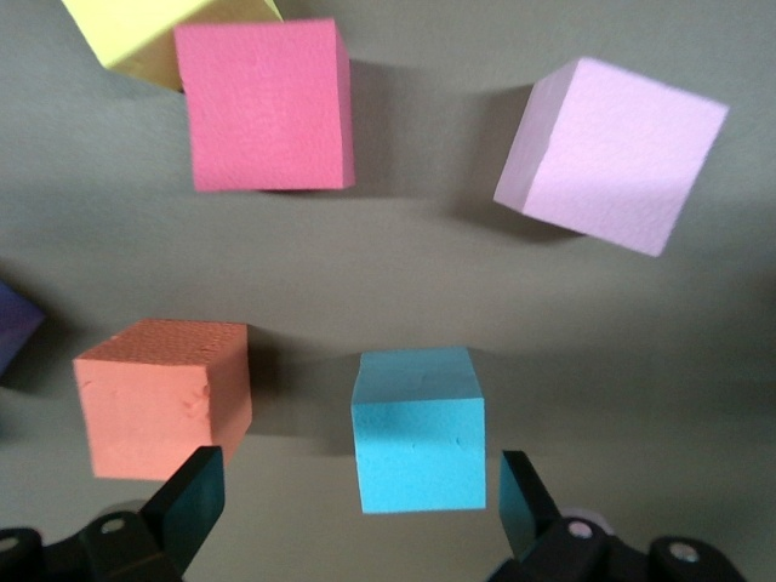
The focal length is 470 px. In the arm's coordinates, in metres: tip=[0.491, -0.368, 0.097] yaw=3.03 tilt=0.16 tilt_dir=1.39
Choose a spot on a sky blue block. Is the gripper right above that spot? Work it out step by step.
Sky blue block: at (418, 429)
Spot straight below the gripper: (369, 411)
Error right in the picture ≈ 0.021 m
Error up in the picture ≈ -0.009 m
Picture right, in the arm's axes = (cos(yaw), sin(yaw)) = (cos(3.03), sin(3.03)) = (-0.994, 0.111)
Picture up, in the arm's axes = (-sin(yaw), cos(yaw)) = (-0.111, -0.994)
Move = error right · picture right + error up · picture up = 0.021 · (-0.994, 0.111) + (-0.009) · (-0.111, -0.994) = (-0.020, 0.011) m
Goal = tip + move = (0.491, -0.368) + (-0.020, 0.011) = (0.471, -0.357) m
Length of the move = √((-0.020)² + 0.011²) = 0.023 m
Lined up (within 0.02 m)? 0.023 ≥ 0.02, so no
